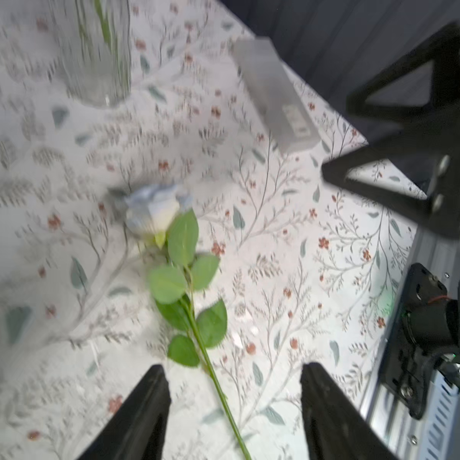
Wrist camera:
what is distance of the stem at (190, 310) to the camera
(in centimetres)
27.8 centimeters
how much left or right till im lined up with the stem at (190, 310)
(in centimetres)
left 4.5 centimeters
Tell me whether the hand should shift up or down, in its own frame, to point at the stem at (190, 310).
down
